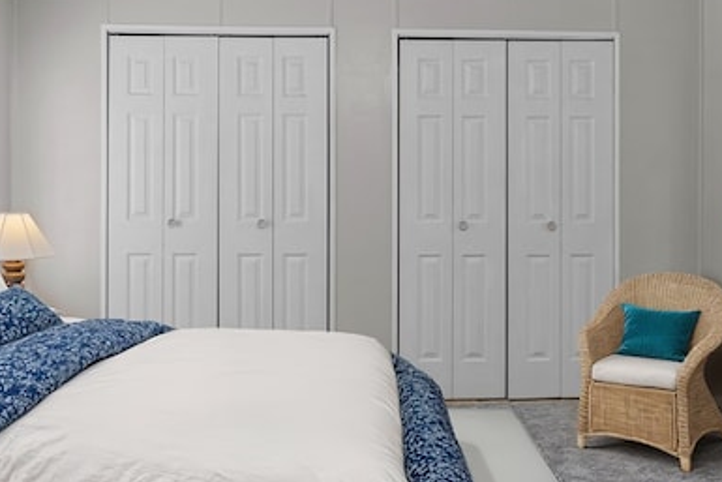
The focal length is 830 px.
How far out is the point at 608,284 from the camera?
4737 millimetres

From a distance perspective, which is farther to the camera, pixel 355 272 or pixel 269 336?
pixel 355 272

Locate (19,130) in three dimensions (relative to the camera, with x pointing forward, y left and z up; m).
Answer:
(4.85, 1.97, 0.64)

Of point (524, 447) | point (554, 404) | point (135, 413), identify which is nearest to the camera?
point (135, 413)

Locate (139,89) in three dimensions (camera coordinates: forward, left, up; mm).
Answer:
(4795, 1270, 874)

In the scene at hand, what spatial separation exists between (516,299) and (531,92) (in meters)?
1.19

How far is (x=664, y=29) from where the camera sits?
464 centimetres

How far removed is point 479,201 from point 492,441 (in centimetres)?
143

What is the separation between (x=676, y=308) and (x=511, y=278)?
96cm

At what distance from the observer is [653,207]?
4682 mm

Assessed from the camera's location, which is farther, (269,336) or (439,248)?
(439,248)

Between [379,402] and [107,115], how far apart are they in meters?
3.04

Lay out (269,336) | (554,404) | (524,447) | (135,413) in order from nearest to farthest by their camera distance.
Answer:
1. (135,413)
2. (269,336)
3. (524,447)
4. (554,404)

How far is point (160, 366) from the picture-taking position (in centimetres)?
268

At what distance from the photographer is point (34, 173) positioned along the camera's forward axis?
4858 millimetres

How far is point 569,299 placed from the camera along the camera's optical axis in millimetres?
4768

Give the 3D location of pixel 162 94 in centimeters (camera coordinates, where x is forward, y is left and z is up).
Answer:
(478, 114, 84)

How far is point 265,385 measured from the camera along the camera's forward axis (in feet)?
8.17

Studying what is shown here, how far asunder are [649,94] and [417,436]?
9.85 ft

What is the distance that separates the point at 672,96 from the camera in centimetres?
465

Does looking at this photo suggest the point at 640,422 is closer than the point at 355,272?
Yes

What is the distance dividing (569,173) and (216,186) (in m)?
2.02

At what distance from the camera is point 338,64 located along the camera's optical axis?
4.74m
